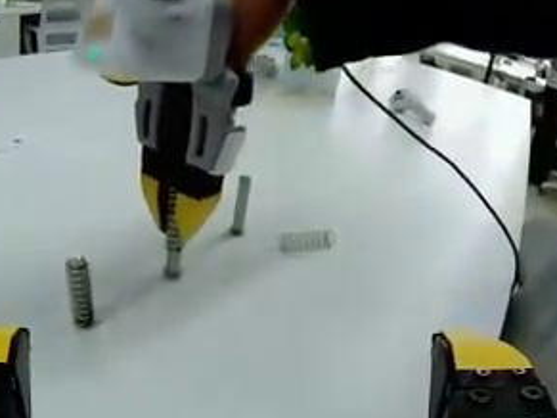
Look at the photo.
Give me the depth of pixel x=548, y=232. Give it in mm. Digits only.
1128
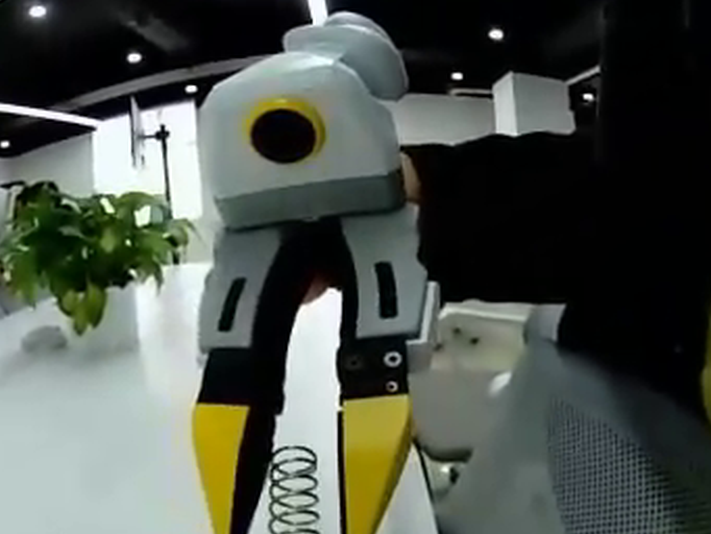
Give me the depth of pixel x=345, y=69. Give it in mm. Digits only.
149
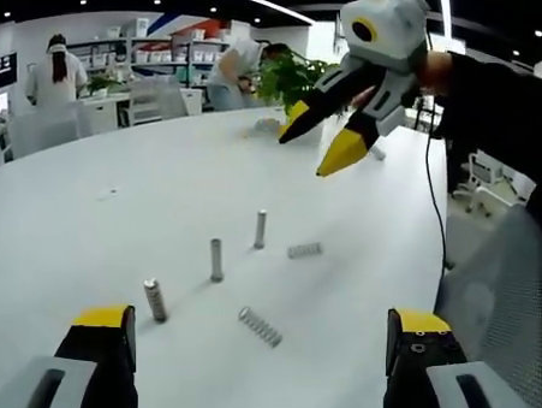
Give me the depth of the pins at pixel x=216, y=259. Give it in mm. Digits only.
279
